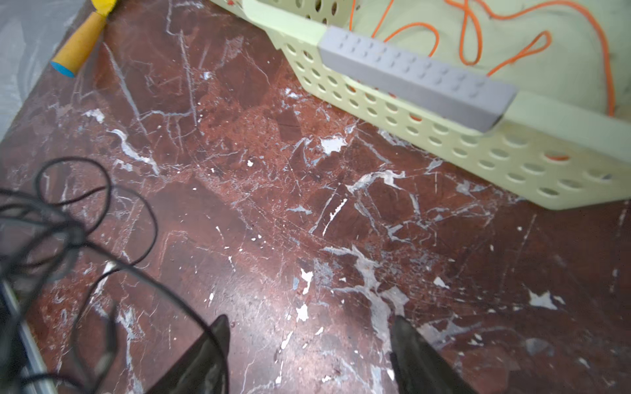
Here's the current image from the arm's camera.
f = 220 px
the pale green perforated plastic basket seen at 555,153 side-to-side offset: Right 101 millimeters
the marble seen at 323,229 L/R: Right
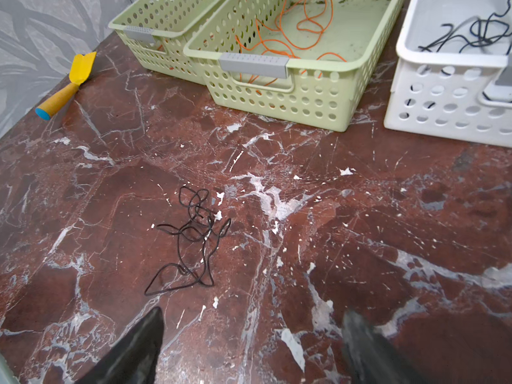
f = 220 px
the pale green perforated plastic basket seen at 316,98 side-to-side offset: Right 71 millimeters
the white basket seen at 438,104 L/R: Right
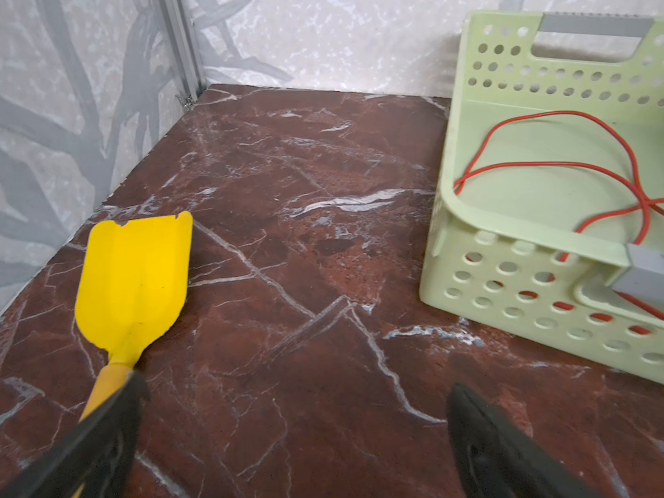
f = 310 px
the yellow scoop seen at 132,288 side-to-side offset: Left 102 millimeters
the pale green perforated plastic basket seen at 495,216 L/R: Right
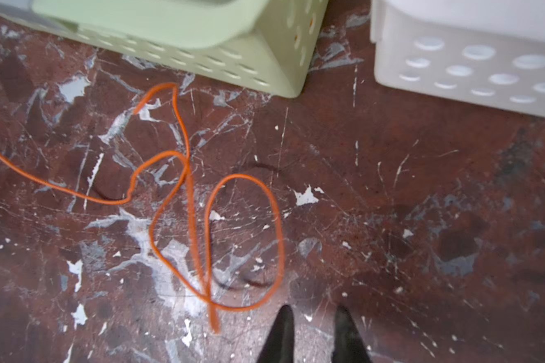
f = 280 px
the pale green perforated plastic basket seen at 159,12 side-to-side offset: Left 35 millimeters
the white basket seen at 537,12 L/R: Right
